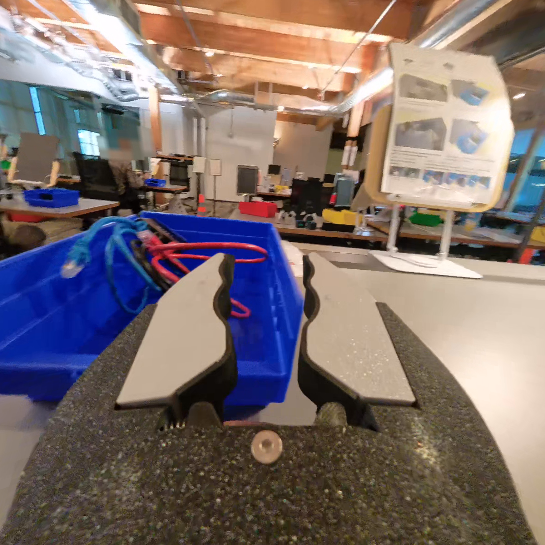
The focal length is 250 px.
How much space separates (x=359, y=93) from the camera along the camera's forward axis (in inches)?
194.19

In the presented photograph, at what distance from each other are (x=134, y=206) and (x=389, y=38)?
15.111 feet

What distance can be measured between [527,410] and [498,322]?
207 mm

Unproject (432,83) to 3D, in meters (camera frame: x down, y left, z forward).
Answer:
(-0.473, -0.400, 0.645)

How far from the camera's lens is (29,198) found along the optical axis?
1.774m

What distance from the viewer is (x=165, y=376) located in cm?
6.6

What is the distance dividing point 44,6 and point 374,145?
6.262m

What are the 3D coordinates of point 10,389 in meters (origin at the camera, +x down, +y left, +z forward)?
(0.076, 0.171, 0.159)

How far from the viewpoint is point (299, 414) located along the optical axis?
20.4 cm

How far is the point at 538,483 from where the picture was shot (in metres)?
0.175

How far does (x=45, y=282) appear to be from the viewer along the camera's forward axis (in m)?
0.207

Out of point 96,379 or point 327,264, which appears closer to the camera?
point 96,379

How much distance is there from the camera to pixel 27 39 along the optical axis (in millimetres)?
4421

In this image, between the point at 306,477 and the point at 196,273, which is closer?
the point at 306,477

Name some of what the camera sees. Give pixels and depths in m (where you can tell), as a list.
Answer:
- blue bin (33,326): 0.193 m
- cords (176,255)

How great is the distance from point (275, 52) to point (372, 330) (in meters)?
6.164

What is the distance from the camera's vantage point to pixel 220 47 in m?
4.645

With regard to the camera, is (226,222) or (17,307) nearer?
(17,307)
